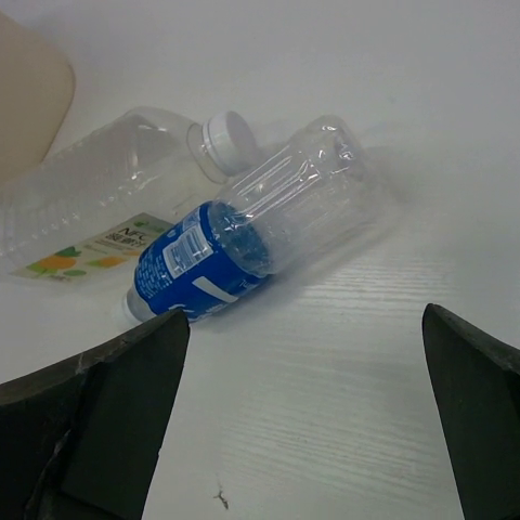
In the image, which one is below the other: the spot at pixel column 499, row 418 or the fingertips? The spot at pixel column 499, row 418 appears below the fingertips in the image.
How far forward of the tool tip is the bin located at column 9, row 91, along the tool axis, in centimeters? Something like 28.7 centimeters.
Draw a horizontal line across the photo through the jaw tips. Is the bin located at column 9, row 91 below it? No.
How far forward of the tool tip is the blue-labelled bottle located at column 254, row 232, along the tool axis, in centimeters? Something like 9.8 centimeters.
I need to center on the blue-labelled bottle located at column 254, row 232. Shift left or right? Confirmed: left.
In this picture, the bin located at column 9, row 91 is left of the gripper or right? Hmm, left.
